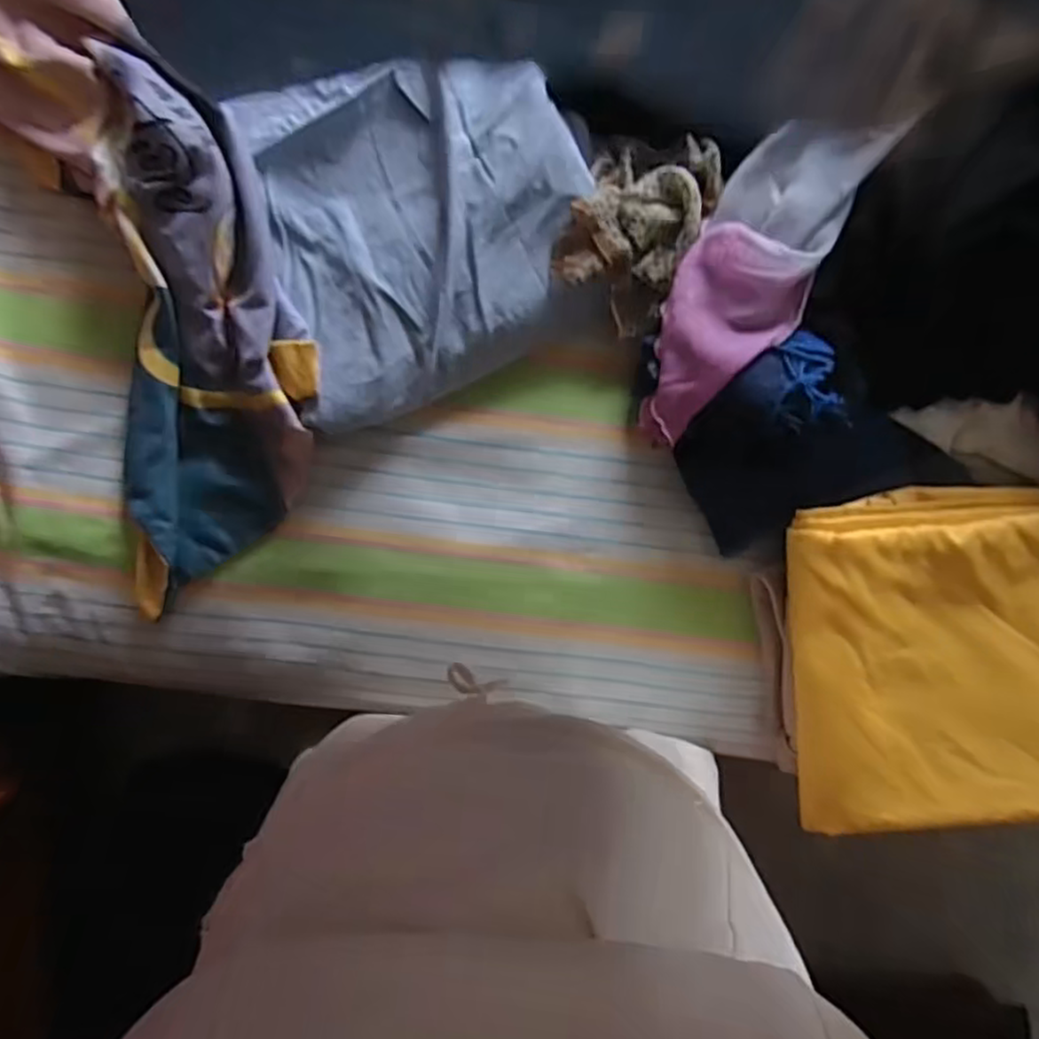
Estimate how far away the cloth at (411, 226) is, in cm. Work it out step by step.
Edges: (378, 63), (465, 388)
Physical size ≈ 31.0 cm
Size in pixels = √((465 - 378)² + (388 - 63)²) = 336 px
Focal length ≈ 710 px
Depth = focal length · physical size / size in pixels = 710 · 31.0 / 336 = 65.5 cm
